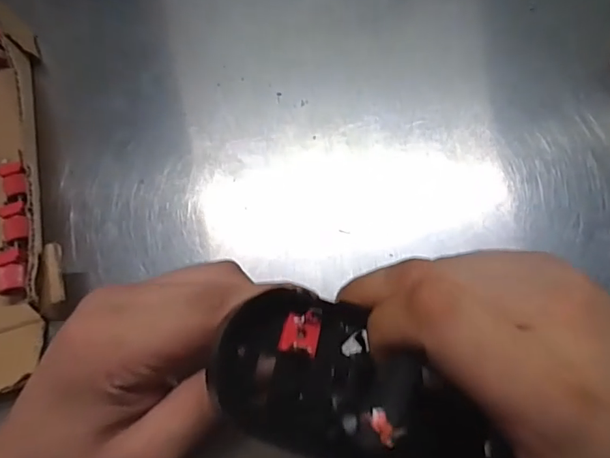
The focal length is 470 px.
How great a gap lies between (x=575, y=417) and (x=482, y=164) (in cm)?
19.1

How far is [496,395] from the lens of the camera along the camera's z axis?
0.434 ft

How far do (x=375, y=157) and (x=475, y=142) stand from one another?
6.9 centimetres

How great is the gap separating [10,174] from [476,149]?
0.956 feet

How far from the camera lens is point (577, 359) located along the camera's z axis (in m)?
0.137

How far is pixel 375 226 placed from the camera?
0.291 metres

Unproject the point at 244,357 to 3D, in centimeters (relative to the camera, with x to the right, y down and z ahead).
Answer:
(-1.8, 4.1, 16.7)

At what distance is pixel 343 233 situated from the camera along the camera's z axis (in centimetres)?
29.1

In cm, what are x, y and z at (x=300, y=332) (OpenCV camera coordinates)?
(0.0, 3.5, 17.4)

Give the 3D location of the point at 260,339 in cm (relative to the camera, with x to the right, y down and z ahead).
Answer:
(-1.3, 3.6, 17.0)

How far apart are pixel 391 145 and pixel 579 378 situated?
202mm

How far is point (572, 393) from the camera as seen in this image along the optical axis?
0.438ft

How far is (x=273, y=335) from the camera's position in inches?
6.74

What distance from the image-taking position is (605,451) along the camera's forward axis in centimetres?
13.7

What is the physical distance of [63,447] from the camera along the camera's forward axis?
0.599 feet

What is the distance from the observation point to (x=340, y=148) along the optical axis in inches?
12.20

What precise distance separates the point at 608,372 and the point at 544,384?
0.026 m

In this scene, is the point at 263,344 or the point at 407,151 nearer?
the point at 263,344

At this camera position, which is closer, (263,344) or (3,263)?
(263,344)
